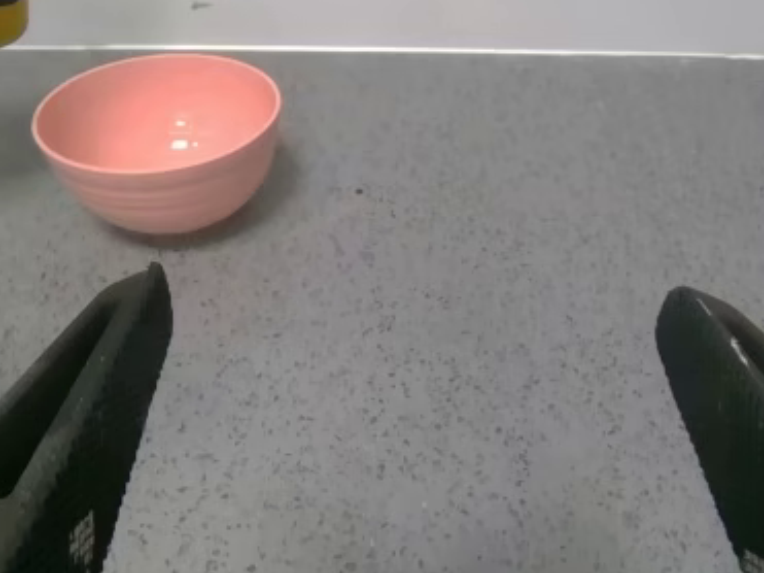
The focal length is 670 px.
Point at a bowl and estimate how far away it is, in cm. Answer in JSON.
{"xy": [153, 128], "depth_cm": 45.8}
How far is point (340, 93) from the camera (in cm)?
56.5
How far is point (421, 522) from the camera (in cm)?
28.5
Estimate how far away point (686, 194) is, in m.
0.46
